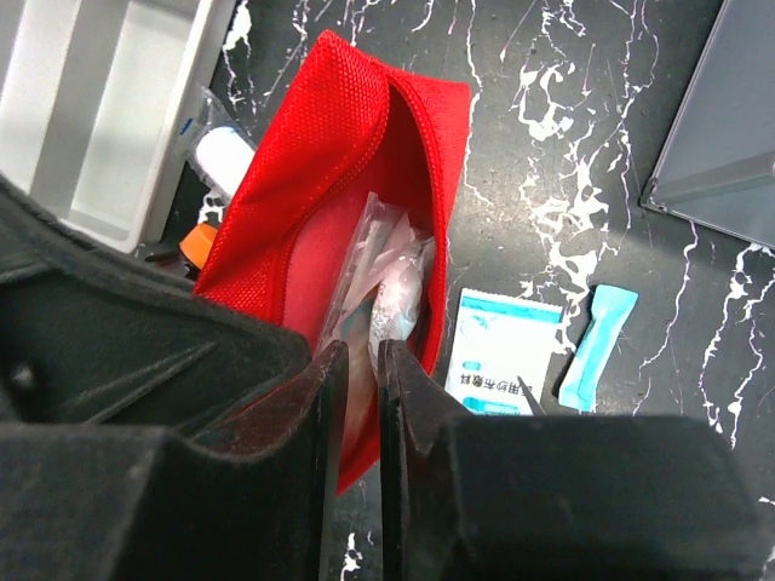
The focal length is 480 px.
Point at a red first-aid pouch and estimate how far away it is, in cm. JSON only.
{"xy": [361, 126], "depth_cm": 12.7}
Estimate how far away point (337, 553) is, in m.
0.310
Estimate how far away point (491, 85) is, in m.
0.273
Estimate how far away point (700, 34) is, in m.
0.260
